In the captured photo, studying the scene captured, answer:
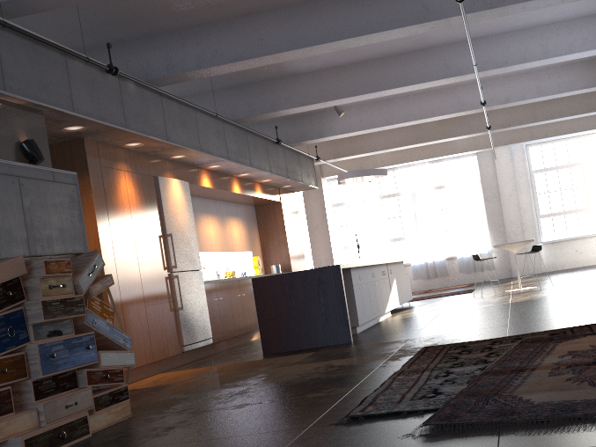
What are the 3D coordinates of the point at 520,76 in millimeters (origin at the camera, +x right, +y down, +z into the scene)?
(4048, -2691, 14017)

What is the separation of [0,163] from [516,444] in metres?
4.82

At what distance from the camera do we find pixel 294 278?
962cm

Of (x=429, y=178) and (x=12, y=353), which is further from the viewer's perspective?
(x=429, y=178)

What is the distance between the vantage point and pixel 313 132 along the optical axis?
15.1 metres

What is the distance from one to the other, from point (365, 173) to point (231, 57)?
622cm

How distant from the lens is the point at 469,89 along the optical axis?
14.3 m

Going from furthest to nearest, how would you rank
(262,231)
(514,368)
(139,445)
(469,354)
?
1. (262,231)
2. (469,354)
3. (514,368)
4. (139,445)

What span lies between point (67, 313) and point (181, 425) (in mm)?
1113

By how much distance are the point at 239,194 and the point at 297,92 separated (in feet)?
7.30

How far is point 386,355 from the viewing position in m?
7.35

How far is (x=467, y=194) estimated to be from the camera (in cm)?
2252

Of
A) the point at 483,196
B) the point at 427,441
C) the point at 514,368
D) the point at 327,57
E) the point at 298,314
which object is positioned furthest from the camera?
the point at 483,196

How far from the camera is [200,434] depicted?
4.81 m

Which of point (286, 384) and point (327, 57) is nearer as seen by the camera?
point (286, 384)

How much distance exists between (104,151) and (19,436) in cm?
474

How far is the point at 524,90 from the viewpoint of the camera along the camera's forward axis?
14.0 meters

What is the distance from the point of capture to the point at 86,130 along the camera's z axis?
8.42 m

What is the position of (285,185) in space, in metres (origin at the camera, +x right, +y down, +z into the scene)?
(-0.23, -0.73, 15.24)

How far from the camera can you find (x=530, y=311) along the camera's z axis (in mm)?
9727

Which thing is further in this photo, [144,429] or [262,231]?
[262,231]

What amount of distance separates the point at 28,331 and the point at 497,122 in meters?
13.5

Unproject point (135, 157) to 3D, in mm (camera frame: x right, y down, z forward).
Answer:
(-1962, -788, 9806)
